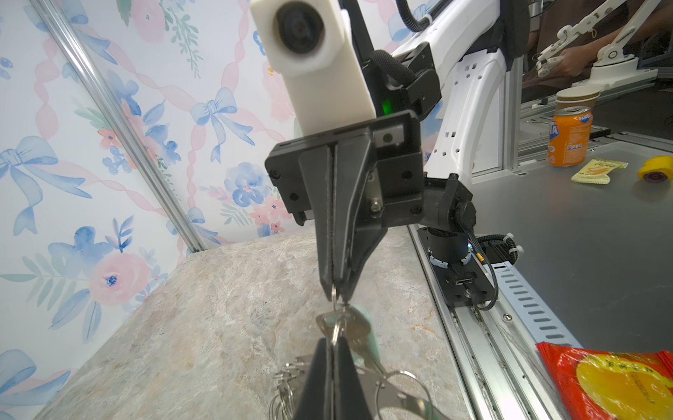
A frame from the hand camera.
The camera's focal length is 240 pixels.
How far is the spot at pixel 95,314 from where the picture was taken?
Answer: approximately 54.3 cm
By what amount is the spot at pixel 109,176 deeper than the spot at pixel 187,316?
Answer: approximately 11.7 cm
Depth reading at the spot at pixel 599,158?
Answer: approximately 51.9 cm
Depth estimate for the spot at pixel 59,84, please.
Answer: approximately 56.3 cm
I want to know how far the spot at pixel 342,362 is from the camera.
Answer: approximately 7.7 cm
